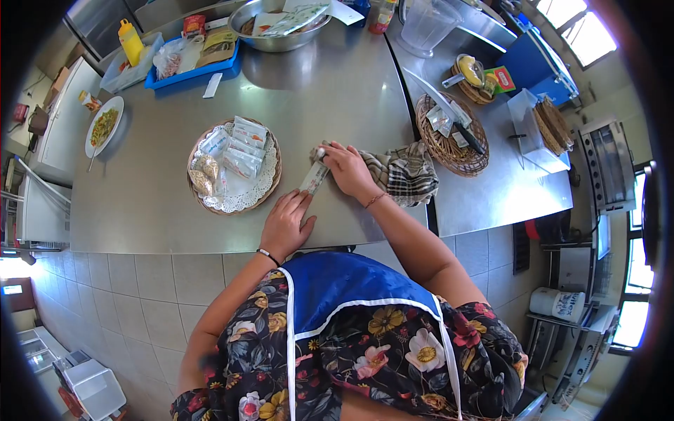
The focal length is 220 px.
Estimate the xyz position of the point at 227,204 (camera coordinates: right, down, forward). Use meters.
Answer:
(-0.209, -0.026, 0.410)

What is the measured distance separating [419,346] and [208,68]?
2.428ft

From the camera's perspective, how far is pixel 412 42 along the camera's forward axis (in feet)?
1.690

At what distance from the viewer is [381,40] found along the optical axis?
0.557 meters

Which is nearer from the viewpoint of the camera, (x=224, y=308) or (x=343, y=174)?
(x=224, y=308)

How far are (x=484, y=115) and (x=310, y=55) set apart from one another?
726 mm

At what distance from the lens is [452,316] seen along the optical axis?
19.5 centimetres

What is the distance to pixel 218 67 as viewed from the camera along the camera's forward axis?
433mm

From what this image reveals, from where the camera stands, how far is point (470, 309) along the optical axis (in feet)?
0.685

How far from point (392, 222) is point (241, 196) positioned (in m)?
0.300

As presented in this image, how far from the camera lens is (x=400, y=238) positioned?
362mm

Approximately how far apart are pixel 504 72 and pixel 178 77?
1.154 m

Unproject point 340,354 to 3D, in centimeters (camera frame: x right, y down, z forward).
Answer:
(1.1, 13.7, 18.7)

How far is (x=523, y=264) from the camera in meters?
1.548

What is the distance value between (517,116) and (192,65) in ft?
3.981

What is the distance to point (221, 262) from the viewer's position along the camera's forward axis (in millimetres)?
1236

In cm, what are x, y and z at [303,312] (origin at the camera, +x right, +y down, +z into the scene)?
(-3.0, 11.0, 23.5)

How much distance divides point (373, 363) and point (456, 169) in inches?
18.81

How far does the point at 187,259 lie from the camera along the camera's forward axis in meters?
1.214
